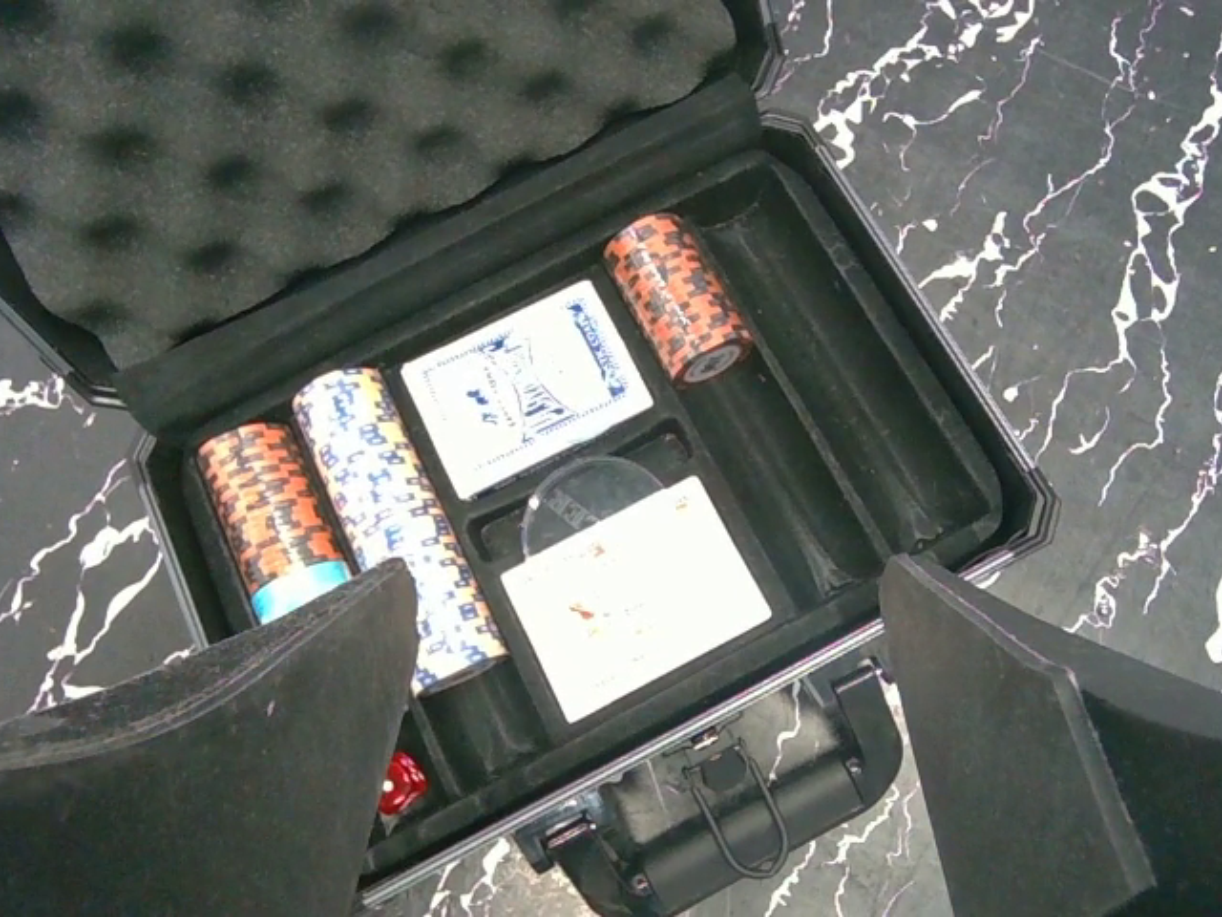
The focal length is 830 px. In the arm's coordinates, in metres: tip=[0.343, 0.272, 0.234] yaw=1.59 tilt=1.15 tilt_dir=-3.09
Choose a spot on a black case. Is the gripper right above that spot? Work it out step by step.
Black case: at (883, 423)
Where the gripper would land: (686, 644)
Gap right in the image ≈ 0.088 m
Gap up in the image ≈ 0.094 m
Image right, in the arm's axes = (cos(yaw), sin(yaw)) = (cos(1.59), sin(1.59)) = (-0.019, 1.000)
Image up, in the arm's axes = (-sin(yaw), cos(yaw)) = (-1.000, -0.019)
Move = gap right × image right + gap up × image up = 0.088 × (-0.019, 1.000) + 0.094 × (-1.000, -0.019) = (-0.096, 0.086) m
Target = tip + move = (0.343, 0.272) + (-0.096, 0.086) = (0.247, 0.358) m
Length of the move = √((-0.096)² + 0.086²) = 0.129 m
Lined up (within 0.02 m)? 0.129 ≥ 0.02, so no
